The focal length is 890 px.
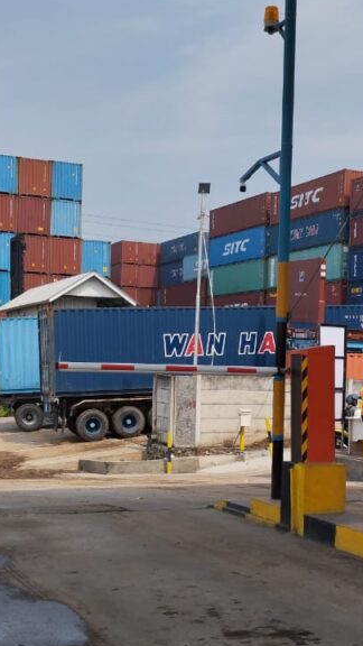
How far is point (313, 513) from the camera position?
7755 mm

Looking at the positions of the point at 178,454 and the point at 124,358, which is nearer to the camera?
the point at 178,454

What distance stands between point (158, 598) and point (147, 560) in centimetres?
110

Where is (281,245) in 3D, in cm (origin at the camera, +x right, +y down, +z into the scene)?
(94, -73, 834)

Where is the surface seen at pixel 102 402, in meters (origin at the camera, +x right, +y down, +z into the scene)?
(-2.17, 2.18, 24.51)

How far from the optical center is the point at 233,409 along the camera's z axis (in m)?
20.5

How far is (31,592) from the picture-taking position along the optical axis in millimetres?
5513

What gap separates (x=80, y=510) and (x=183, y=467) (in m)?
10.1

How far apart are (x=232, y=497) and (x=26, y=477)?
9.58 meters

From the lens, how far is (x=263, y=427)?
21.0 m

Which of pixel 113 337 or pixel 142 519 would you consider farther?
pixel 113 337

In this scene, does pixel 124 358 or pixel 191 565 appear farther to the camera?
pixel 124 358

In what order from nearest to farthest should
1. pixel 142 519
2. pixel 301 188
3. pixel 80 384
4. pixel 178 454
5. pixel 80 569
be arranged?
1. pixel 80 569
2. pixel 142 519
3. pixel 178 454
4. pixel 80 384
5. pixel 301 188

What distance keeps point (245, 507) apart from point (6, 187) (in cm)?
3722

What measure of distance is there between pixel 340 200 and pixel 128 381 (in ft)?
48.7

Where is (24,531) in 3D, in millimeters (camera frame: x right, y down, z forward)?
(-1366, 1803, 7669)

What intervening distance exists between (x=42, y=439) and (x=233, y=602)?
21.6 metres

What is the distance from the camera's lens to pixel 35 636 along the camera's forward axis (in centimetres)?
461

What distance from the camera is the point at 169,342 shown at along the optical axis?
25.2 meters

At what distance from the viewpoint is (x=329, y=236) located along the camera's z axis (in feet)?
114

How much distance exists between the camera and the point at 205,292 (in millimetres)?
45585

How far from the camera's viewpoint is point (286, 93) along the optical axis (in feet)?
27.8

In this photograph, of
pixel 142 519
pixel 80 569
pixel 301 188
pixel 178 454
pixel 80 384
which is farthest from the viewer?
pixel 301 188
